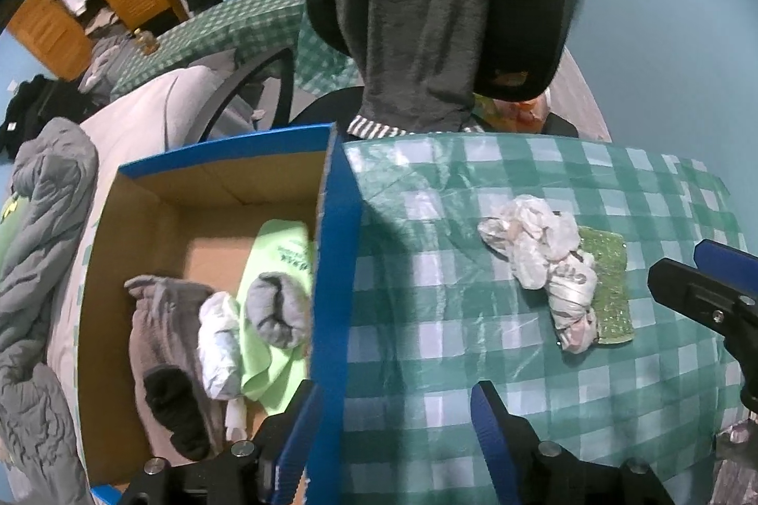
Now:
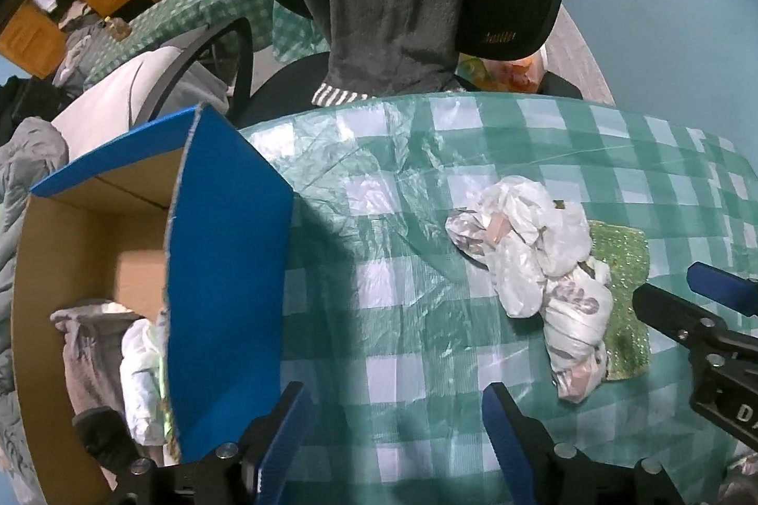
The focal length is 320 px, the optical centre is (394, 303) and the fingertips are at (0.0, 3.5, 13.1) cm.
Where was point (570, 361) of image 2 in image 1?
[569, 319]
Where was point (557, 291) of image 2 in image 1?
[557, 270]
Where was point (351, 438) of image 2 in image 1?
[404, 389]
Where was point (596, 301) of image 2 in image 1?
[585, 276]
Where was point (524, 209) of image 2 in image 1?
[533, 216]
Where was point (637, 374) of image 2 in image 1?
[622, 341]
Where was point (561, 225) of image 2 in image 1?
[558, 226]
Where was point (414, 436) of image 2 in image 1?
[455, 386]
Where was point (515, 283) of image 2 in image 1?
[528, 265]
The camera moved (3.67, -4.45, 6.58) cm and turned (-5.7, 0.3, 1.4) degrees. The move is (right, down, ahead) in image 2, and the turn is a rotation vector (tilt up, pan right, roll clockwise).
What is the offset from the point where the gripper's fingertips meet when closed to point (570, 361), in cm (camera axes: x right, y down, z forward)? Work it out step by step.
In image 1: (569, 319)
Lens distortion: too large to triangulate
Estimated depth ≈ 15.4 cm
Right of the camera ≈ 9.6 cm
Down from the camera ≈ 3.2 cm
Offset = (right, down, depth) - fingertips = (9.6, 3.2, 15.4) - (0.0, 3.5, 13.1) = (9.6, -0.3, 2.3) cm
Is that point where the fingertips would close? no
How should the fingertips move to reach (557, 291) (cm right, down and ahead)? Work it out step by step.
In image 1: (557, 270)
Lens distortion: too large to triangulate
Estimated depth ≈ 15.7 cm
Right of the camera ≈ 8.8 cm
Down from the camera ≈ -0.7 cm
Offset = (right, down, depth) - fingertips = (8.8, -0.7, 15.7) - (0.0, 3.5, 13.1) = (8.8, -4.2, 2.6) cm
Is that point where the fingertips would close? no
